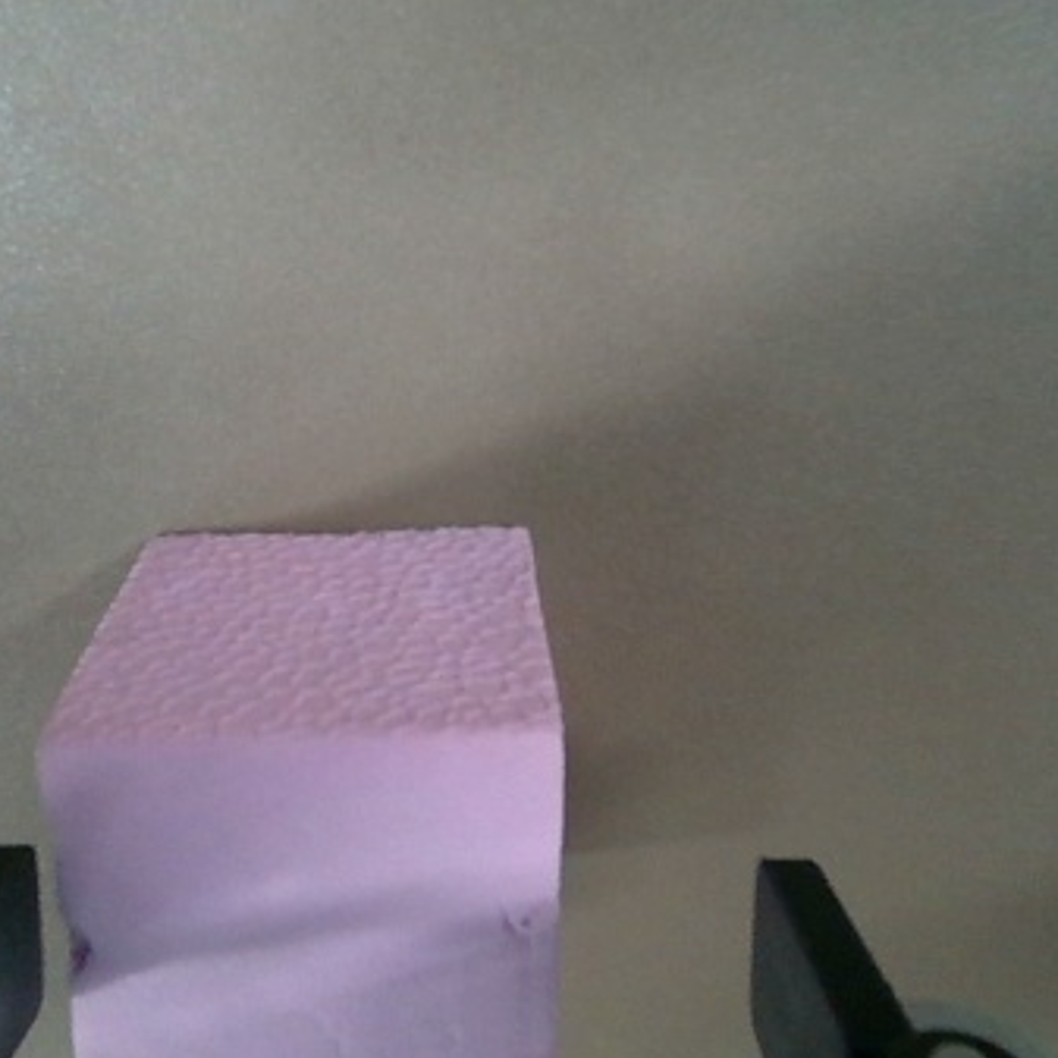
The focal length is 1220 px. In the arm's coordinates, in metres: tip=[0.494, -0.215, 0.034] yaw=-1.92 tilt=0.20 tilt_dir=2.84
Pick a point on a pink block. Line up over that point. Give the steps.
Pink block: at (306, 849)
Spot straight below the gripper: (398, 919)
Offset right in the image: about -0.009 m
Offset up in the image: about 0.024 m
Image right, in the arm's axes = (cos(yaw), sin(yaw)) = (cos(-1.92), sin(-1.92)) = (-0.342, -0.940)
Image up, in the arm's axes = (-sin(yaw), cos(yaw)) = (0.940, -0.342)
Move = offset right * image right + offset up * image up = -0.009 * (-0.342, -0.940) + 0.024 * (0.940, -0.342) = (0.026, 0.000) m
New position = tip + move = (0.494, -0.215) + (0.026, 0.000) = (0.520, -0.215) m
Distance to move = sqrt(0.026^2 + 0.000^2) = 0.026 m
Already lined up (within 0.02 m)? 0.026 >= 0.02, so no
